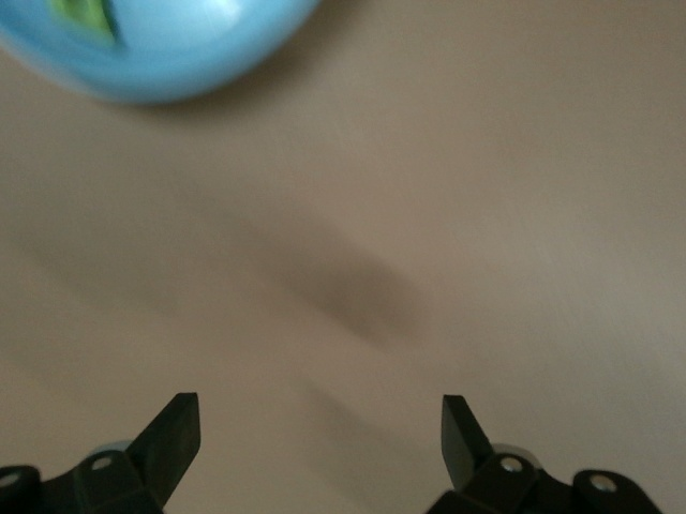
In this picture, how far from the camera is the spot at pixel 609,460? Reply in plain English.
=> About 20.6 cm from the camera.
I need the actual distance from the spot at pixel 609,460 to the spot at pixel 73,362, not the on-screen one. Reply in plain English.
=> ~29.2 cm
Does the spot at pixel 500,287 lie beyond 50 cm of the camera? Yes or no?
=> No
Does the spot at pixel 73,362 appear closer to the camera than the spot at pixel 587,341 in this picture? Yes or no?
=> No
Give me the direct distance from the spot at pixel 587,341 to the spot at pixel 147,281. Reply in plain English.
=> Roughly 22.5 cm in a straight line.
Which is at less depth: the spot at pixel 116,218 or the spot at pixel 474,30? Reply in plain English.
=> That would be the spot at pixel 474,30.
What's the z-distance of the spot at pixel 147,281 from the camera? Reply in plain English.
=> Estimated at 22.0 cm.
